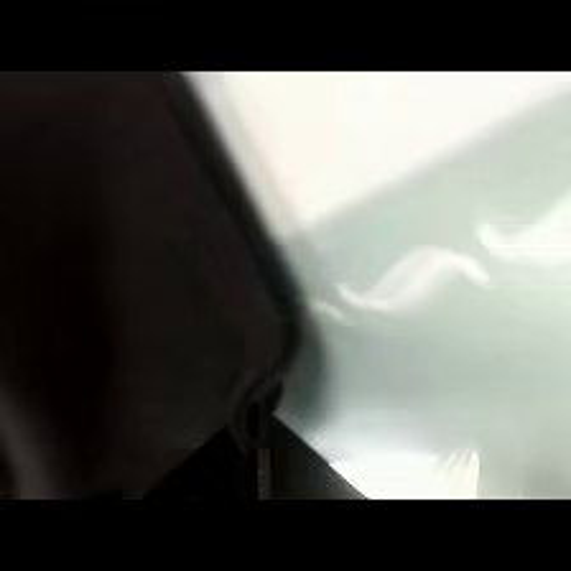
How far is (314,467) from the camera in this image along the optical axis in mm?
148
